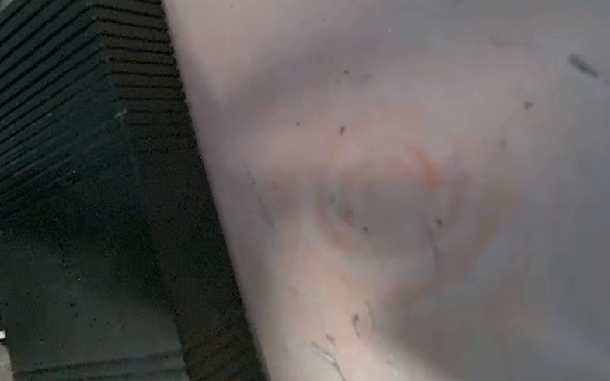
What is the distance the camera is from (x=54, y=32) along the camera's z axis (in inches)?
4.54

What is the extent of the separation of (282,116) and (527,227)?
5.0 centimetres

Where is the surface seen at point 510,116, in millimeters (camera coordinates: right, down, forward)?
(34, -13, 104)

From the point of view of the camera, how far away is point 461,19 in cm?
10.5

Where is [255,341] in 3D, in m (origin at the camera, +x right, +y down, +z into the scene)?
(-0.013, 0.033, 0.133)

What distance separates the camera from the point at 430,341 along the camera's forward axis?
0.115 meters

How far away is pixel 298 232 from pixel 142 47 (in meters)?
0.054

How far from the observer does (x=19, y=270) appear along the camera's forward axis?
130 millimetres

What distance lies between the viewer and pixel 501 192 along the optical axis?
0.107 metres

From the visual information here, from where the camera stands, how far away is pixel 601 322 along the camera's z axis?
0.103 m

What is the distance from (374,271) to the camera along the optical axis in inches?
4.65

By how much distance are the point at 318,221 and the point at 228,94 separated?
0.116ft

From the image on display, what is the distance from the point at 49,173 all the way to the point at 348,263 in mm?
73

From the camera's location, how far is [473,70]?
10.5cm

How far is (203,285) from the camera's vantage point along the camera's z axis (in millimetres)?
119

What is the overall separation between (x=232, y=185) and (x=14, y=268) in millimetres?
64

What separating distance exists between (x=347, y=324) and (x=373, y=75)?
4.9cm

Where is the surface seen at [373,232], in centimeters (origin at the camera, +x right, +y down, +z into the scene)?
(1.3, 0.7, 11.7)
